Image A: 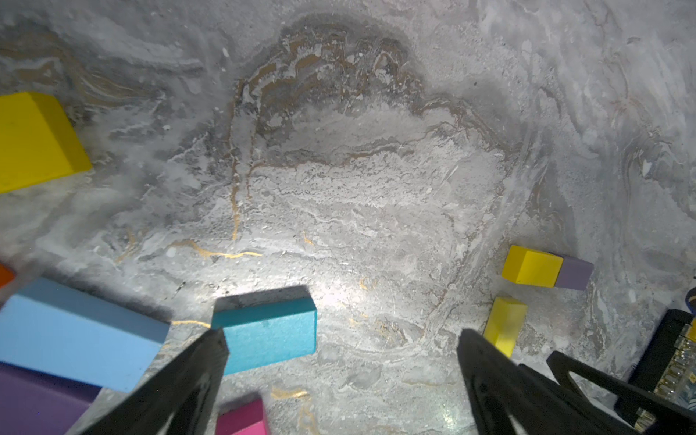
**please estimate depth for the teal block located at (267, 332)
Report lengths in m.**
0.145 m

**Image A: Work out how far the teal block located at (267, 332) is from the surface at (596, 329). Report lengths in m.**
0.430 m

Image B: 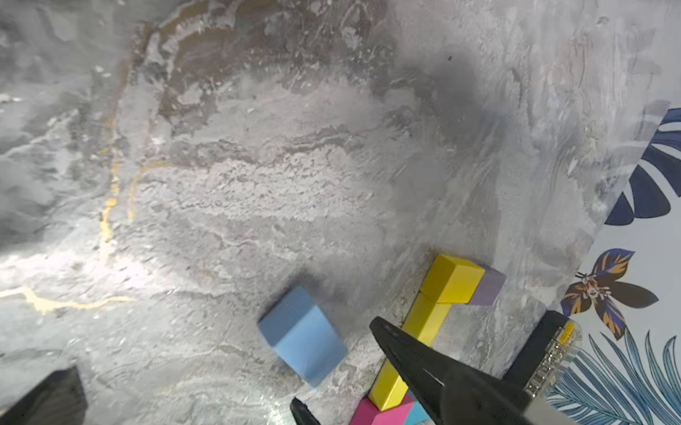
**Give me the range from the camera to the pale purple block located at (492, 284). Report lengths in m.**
0.370 m

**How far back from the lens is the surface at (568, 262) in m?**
0.616 m

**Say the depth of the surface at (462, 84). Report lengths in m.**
0.229 m

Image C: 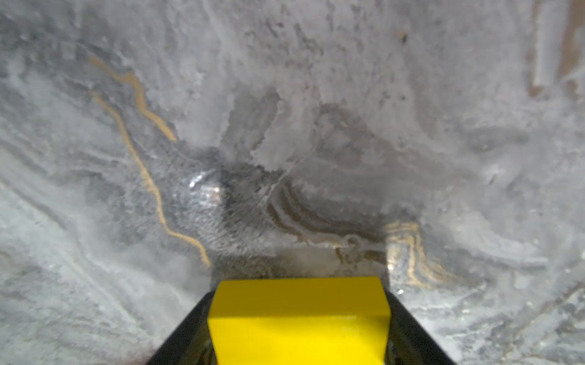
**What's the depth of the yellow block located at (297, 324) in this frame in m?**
0.081 m

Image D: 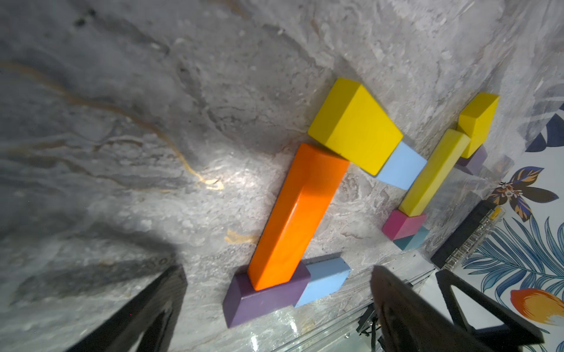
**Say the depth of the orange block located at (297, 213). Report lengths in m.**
0.109 m

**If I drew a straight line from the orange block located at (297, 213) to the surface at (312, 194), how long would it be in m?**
0.013 m

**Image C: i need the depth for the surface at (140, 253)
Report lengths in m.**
0.090 m

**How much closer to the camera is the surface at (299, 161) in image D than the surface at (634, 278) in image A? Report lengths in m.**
0.250 m

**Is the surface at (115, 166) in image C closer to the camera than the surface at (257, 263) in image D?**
Yes

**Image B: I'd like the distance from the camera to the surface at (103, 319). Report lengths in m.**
0.125 m

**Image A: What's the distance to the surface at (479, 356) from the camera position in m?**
0.086 m

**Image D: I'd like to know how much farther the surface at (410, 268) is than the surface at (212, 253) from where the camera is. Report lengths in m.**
0.305 m

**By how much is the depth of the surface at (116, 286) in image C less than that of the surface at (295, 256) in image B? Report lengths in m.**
0.090 m

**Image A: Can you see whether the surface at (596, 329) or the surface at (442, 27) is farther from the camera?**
The surface at (596, 329)

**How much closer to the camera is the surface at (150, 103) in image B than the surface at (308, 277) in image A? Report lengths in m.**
0.057 m

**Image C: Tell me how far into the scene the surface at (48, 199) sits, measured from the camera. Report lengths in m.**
0.083 m

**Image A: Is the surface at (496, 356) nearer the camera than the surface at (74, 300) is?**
Yes

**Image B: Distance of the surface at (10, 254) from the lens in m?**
0.095 m

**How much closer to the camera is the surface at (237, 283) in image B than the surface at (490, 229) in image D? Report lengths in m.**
0.301 m

